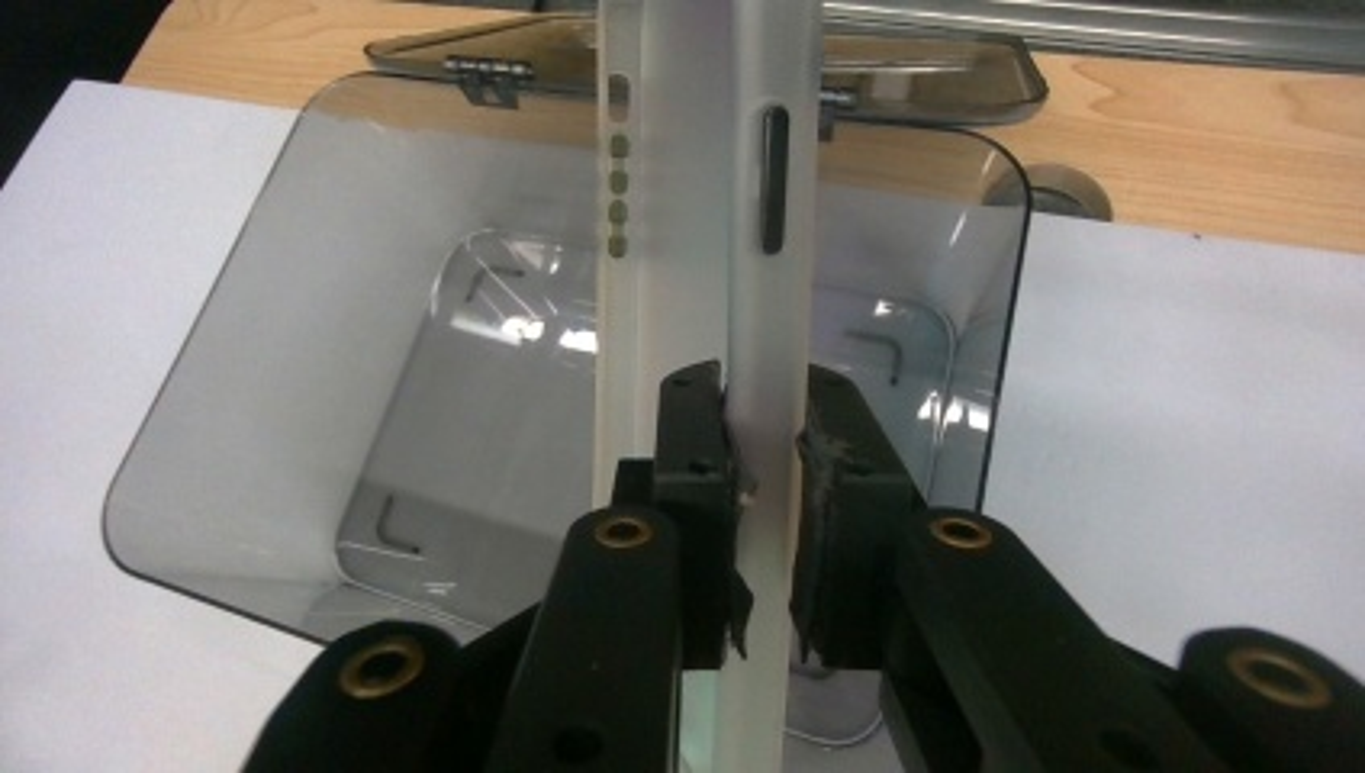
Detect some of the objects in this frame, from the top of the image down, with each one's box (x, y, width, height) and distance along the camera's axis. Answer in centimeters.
transparent gray plastic box: [106, 74, 921, 567]; 30.1 cm
white paper sheet: [0, 84, 1365, 686]; 23.9 cm

